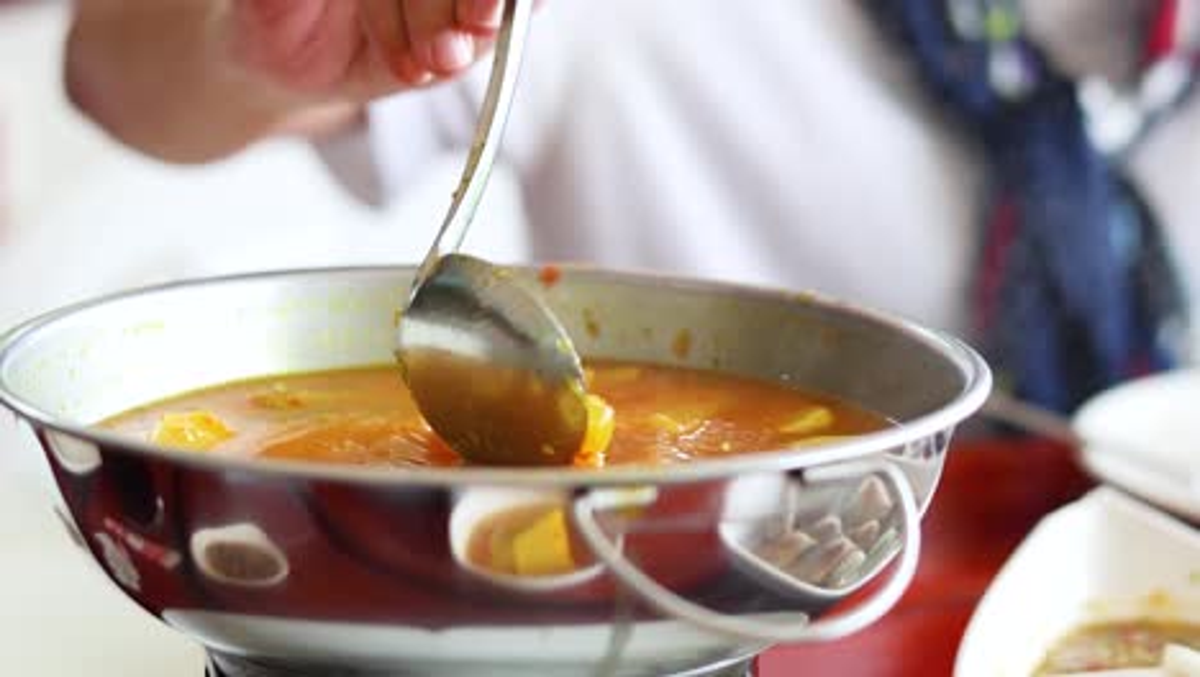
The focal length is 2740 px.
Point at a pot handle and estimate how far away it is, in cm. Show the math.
Position in the image: (775, 619)
Edge pixels: (606, 565), (916, 565)
Size in pixels = 916 - 606 = 310 px
Real size: about 7.5 cm
Distance from the camera = focal length * real size / size in pixels = 2740 * 7.5 / 310 = 66.3 cm
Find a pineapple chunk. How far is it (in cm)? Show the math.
Position in the image: (191, 429)
Edge pixels: (152, 434), (232, 432)
Size in pixels = sqrt((232 - 152)^2 + (434 - 432)^2) = 80 px
Real size: about 2.3 cm
Distance from the camera = focal length * real size / size in pixels = 2740 * 2.3 / 80 = 78.8 cm
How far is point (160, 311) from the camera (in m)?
0.827
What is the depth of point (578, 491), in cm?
64.7
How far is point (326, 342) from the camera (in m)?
0.865
